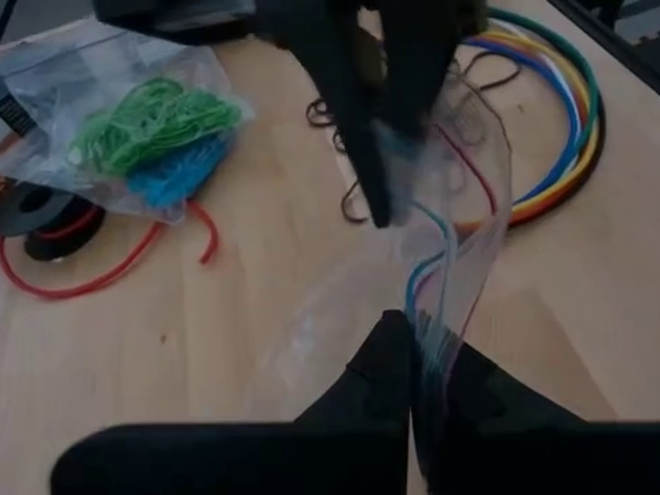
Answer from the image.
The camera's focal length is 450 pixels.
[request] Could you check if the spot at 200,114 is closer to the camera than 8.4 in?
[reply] No.
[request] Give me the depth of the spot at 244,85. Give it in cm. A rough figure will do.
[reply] I'd say 45 cm.
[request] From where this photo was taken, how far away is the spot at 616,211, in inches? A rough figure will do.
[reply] 10 in.
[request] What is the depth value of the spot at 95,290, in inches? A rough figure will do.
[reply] Approximately 13 in.
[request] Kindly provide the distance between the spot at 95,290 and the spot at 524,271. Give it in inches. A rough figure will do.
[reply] Somewhere around 12 in.
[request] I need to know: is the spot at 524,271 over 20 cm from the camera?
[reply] Yes.
